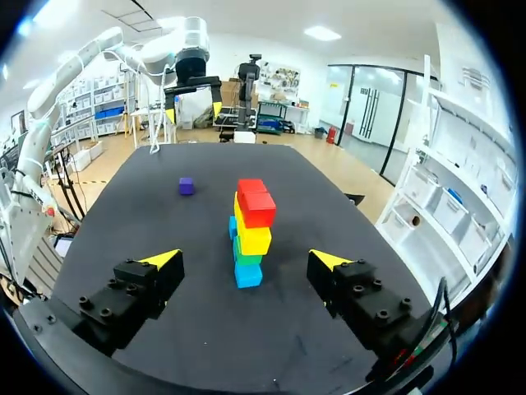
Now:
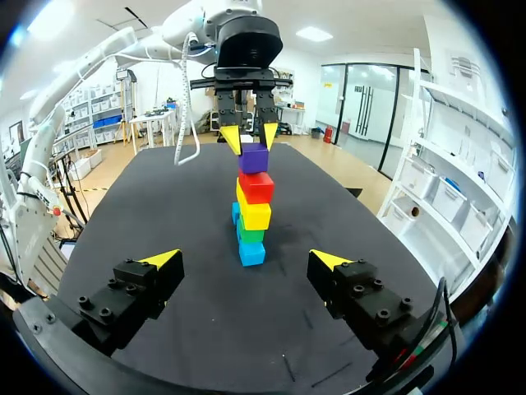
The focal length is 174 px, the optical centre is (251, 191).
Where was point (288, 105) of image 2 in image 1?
[293, 104]
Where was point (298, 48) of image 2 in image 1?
[305, 47]
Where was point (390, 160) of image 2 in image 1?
[393, 165]
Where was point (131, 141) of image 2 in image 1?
[132, 134]
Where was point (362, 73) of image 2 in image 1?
[368, 75]
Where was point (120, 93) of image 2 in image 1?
[123, 85]
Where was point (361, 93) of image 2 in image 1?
[366, 95]
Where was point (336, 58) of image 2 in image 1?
[343, 59]
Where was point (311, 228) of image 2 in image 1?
[312, 244]
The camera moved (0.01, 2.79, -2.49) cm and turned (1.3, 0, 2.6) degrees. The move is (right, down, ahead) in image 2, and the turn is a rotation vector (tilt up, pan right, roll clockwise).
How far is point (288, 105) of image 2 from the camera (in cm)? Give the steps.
Match in image 1: (293, 104)
Lens distortion: too large to triangulate
Depth by eye ≈ 432.2 cm
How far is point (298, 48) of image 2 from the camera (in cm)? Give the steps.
Match in image 1: (305, 47)
Lens distortion: too large to triangulate
Depth by eye ≈ 345.2 cm
